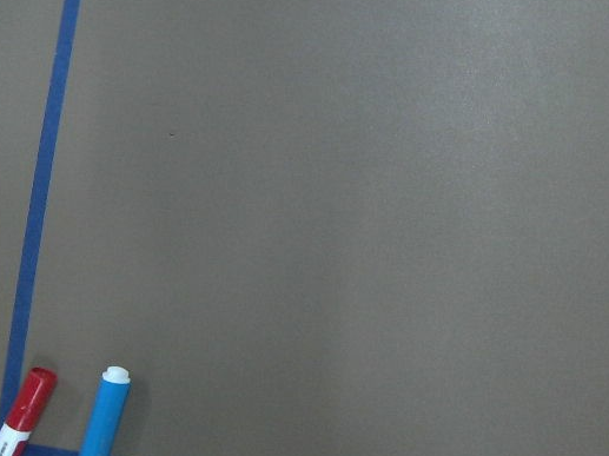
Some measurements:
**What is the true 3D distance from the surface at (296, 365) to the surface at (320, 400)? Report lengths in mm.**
about 22 mm

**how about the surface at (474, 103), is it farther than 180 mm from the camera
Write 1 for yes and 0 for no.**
1

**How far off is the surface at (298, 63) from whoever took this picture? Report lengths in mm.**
about 312 mm

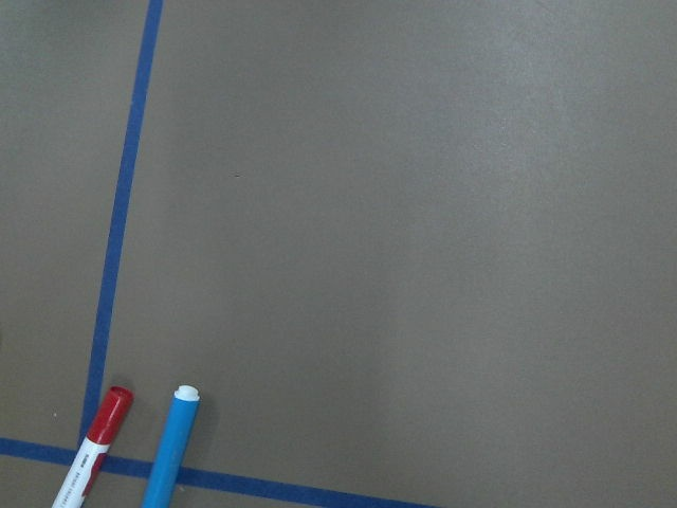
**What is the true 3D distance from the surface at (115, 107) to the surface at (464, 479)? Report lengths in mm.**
about 321 mm

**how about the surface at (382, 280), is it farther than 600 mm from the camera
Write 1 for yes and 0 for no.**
0

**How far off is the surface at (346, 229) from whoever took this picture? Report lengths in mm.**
about 302 mm

